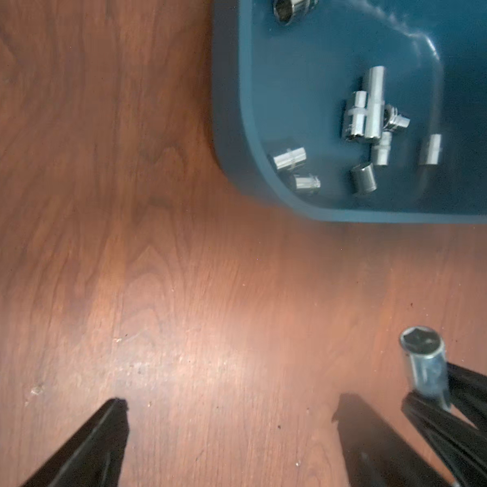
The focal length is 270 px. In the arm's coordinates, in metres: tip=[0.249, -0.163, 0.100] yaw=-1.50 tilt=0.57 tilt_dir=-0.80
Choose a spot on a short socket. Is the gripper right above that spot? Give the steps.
Short socket: pixel (356, 114)
Spot straight below the gripper: (174, 315)
Error right in the image ≈ 0.137 m
Error up in the image ≈ 0.130 m
Image right, in the arm's axes = (cos(yaw), sin(yaw)) = (cos(-1.50), sin(-1.50)) = (0.071, -0.997)
Image up, in the arm's axes = (-sin(yaw), cos(yaw)) = (0.997, 0.071)
Move = error right · image right + error up · image up = 0.137 · (0.071, -0.997) + 0.130 · (0.997, 0.071) = (0.139, -0.127) m
New position = tip + move = (0.249, -0.163) + (0.139, -0.127) = (0.388, -0.290) m
Distance to move = √(0.139² + (-0.127)²) = 0.188 m
Lined up (within 0.02 m)? 0.188 ≥ 0.02, so no
